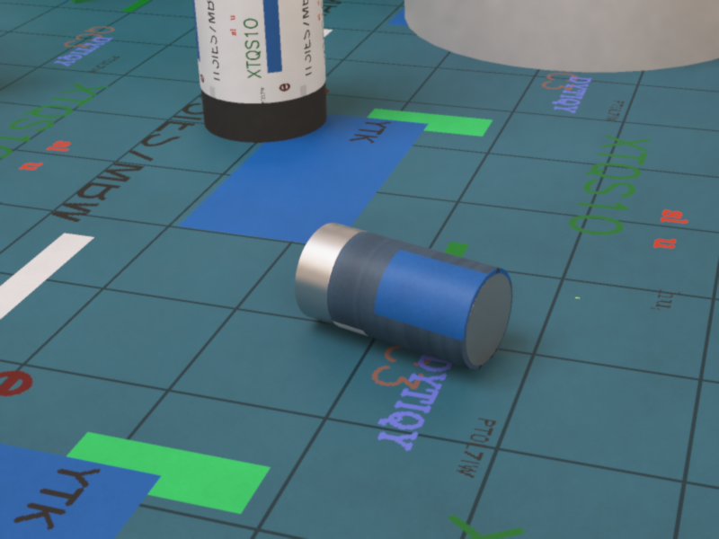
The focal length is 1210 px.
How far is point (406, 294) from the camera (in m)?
0.293
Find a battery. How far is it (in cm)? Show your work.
Position in the image: (404, 294)
Opposite edges: (297, 264), (506, 324)
Span in pixels = √((506 − 297)² + (324 − 264)²) = 217 px
Actual span ≈ 5.5 cm
Depth = focal length × actual span ÷ span in pixels = 1210 × 5.5 ÷ 217 = 30.7 cm
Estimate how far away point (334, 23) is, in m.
0.558
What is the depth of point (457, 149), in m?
0.423
